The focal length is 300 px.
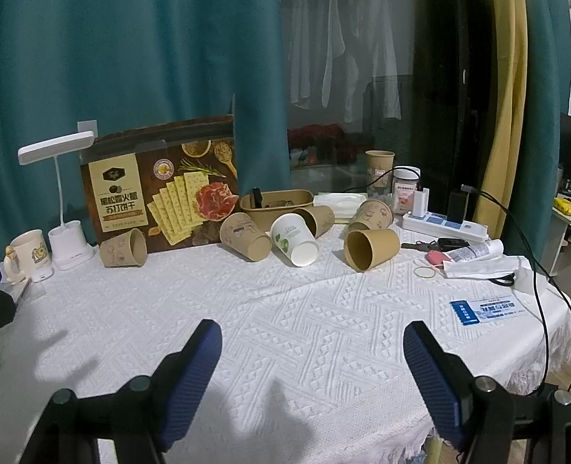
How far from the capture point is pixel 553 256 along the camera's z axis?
813 millimetres

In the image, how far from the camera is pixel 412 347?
0.330 ft

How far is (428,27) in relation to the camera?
973mm

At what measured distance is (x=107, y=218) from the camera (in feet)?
1.806

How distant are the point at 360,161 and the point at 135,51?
109.8 cm

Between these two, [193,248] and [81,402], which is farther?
[193,248]

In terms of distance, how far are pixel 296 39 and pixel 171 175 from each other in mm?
932

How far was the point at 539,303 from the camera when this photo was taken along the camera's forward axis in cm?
34.2

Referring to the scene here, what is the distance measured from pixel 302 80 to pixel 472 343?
1222mm

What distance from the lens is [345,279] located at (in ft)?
1.561

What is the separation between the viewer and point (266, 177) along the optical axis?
720 millimetres

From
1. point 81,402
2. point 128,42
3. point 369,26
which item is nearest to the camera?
point 81,402

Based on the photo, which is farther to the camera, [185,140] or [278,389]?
[185,140]

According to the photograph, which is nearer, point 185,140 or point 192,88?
point 185,140

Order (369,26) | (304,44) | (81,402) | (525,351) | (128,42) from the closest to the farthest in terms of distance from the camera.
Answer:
(81,402)
(525,351)
(128,42)
(304,44)
(369,26)

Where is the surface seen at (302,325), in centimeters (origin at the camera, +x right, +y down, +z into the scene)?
(2.1, 12.5, 38.4)

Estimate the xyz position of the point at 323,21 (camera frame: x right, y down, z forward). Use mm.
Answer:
(156, -993, 1134)

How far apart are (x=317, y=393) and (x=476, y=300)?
0.292 meters

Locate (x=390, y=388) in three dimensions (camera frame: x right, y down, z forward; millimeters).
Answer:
(111, 170, 275)

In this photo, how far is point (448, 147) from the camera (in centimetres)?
107.7

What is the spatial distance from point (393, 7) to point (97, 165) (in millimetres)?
1491

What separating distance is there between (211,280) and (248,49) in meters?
0.484

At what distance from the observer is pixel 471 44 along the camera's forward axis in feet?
2.711
